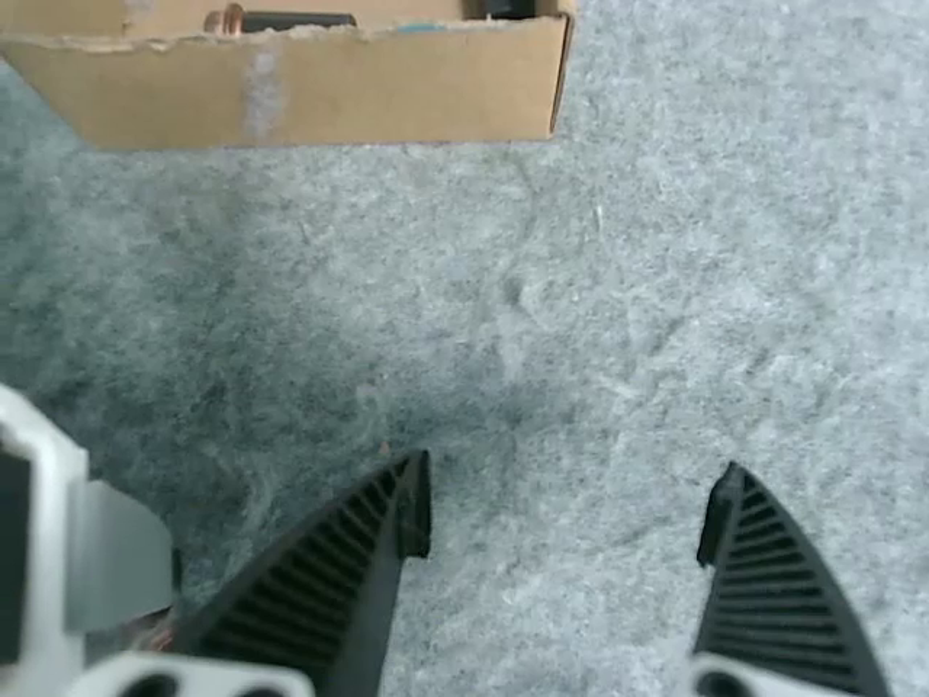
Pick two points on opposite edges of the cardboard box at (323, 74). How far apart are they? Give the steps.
True size ≈ 14.8 cm
Opposite edges: (22, 74), (562, 74)
Size in the image = 562 - 22 = 540 px
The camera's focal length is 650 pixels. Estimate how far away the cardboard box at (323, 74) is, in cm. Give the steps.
Depth = focal length * true size / size in the image = 650 * 14.8 / 540 = 17.8 cm
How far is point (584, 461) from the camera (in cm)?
17.9
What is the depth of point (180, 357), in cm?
18.9
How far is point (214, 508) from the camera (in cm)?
17.6
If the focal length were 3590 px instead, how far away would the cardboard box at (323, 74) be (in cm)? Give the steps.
Depth = focal length * true size / size in the image = 3590 * 14.8 / 540 = 98.4 cm
